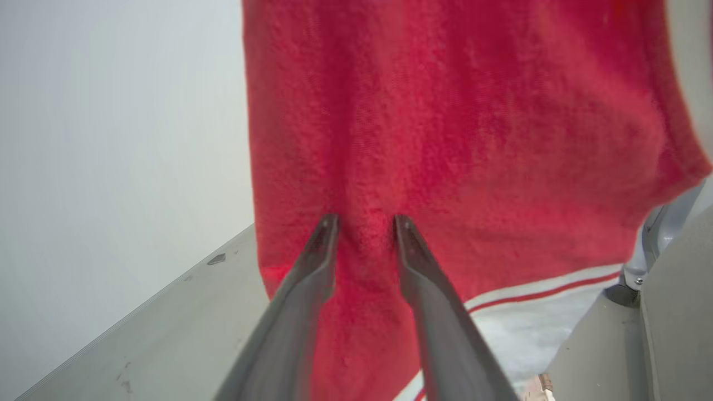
1. Guess how far the spot at (248, 260) is from the lens.
[A] 1518 mm
[B] 480 mm
[C] 854 mm
[D] 270 mm
C
2. What distance separates the spot at (81, 239) from the spot at (248, 260)?
[A] 187 mm
[B] 407 mm
[C] 885 mm
[D] 1925 mm
B
3. What distance separates the spot at (169, 64) from the camera?
[A] 1321 mm
[B] 876 mm
[C] 581 mm
[D] 1992 mm
C
4. Estimate how far the spot at (237, 150) lies from the spot at (169, 64) in the physical scene.
[A] 251 mm
[B] 87 mm
[C] 148 mm
A
5. How far does the spot at (81, 239) lie from the point of view of this shot?
[A] 2334 mm
[B] 4929 mm
[C] 523 mm
[D] 1105 mm
C
6. the camera and the spot at (237, 150) less than 400 mm apart?
[A] Yes
[B] No
B
7. Give me the depth of the spot at (640, 331).
[A] 795 mm
[B] 498 mm
[C] 312 mm
B
8. Where along the depth axis is the spot at (53, 224), counting from the camera?
[A] 767 mm
[B] 482 mm
B
